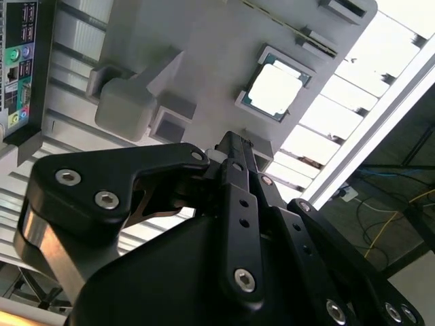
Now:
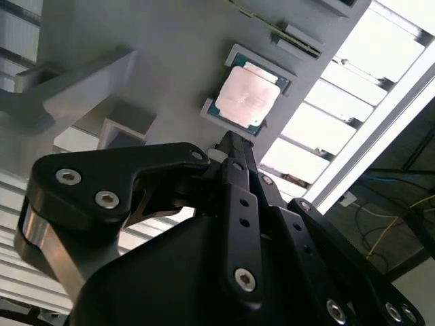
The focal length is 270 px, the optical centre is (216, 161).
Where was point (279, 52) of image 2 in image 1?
[302, 52]
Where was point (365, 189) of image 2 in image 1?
[366, 185]
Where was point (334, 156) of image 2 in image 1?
[344, 141]
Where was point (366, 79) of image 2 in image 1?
[372, 74]
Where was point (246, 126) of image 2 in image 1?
[272, 114]
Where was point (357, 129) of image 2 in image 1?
[363, 117]
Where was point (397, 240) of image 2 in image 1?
[397, 235]
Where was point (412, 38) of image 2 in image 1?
[410, 41]
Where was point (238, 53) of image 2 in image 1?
[269, 54]
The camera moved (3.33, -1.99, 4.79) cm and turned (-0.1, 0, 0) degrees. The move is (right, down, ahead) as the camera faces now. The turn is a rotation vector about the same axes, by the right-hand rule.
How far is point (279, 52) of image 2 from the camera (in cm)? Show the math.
In image 1: (302, 52)
Lens distortion: small
Corrected for the turn = (302, 52) rotated by (0.1, 0, 0) degrees = (302, 51)
Parallax in x = 302 − 279 = 23 px
Pixels from centre = 302 − 216 = 86 px
Depth = (focal length × move right − pixels from centre × move ahead) / parallax = (270 × 3.33 − 86 × 4.79) / 23 = (899.1 − 411.94) / 23 = 487.16 / 23 = 21.2 cm
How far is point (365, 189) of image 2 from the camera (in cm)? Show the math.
In image 1: (366, 185)
Lens distortion: small
Corrected for the turn = (366, 185) rotated by (0.1, 0, 0) degrees = (366, 185)
Parallax in y = 185 − 189 = -4 px, too small to triangulate
Depth ≈ 122.5 cm
